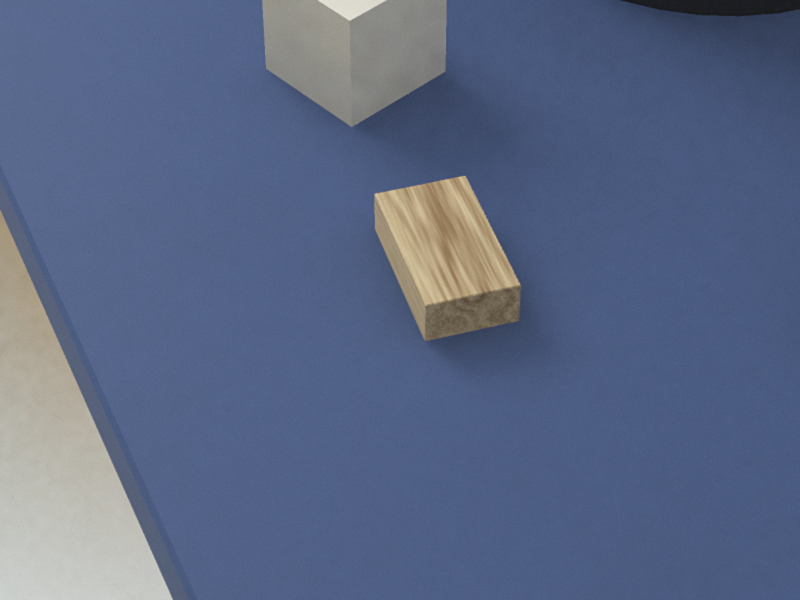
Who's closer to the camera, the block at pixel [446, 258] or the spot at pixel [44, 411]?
The block at pixel [446, 258]
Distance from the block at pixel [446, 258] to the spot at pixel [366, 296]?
3.4cm
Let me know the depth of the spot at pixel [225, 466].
71.4cm
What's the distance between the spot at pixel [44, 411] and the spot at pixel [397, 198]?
123.8cm
